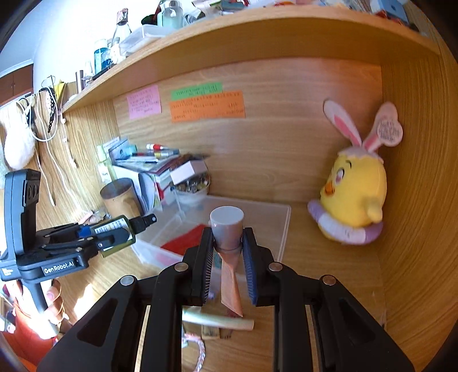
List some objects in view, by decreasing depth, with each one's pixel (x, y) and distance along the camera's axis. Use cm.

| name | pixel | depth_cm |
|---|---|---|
| pink sticky note | [144, 102] | 44.8 |
| small white box | [191, 168] | 41.9 |
| orange sticky note | [228, 104] | 37.7 |
| green sticky note | [211, 88] | 36.7 |
| brown cylindrical container | [119, 197] | 34.9 |
| clear plastic bin | [269, 222] | 33.6 |
| red cloth | [179, 245] | 31.3 |
| yellow chick plush toy | [348, 210] | 23.2 |

